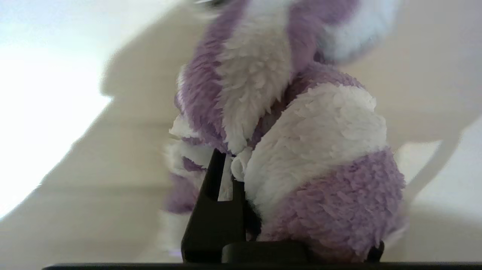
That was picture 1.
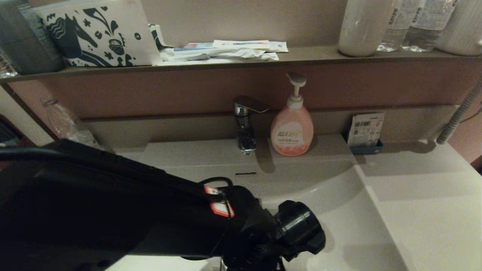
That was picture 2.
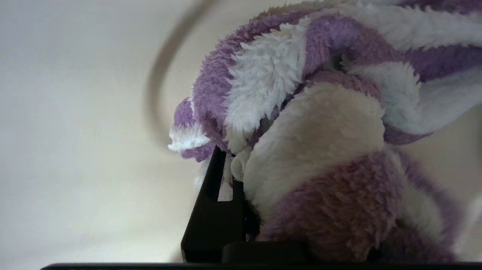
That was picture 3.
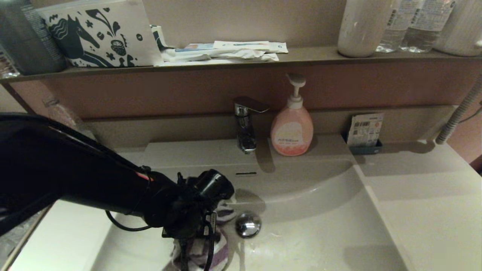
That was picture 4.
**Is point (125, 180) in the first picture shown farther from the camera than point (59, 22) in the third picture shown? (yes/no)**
Yes.

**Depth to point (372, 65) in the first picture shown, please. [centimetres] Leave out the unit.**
14.1

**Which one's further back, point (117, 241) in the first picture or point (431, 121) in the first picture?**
point (117, 241) in the first picture

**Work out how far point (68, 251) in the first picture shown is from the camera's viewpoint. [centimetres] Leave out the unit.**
20.9

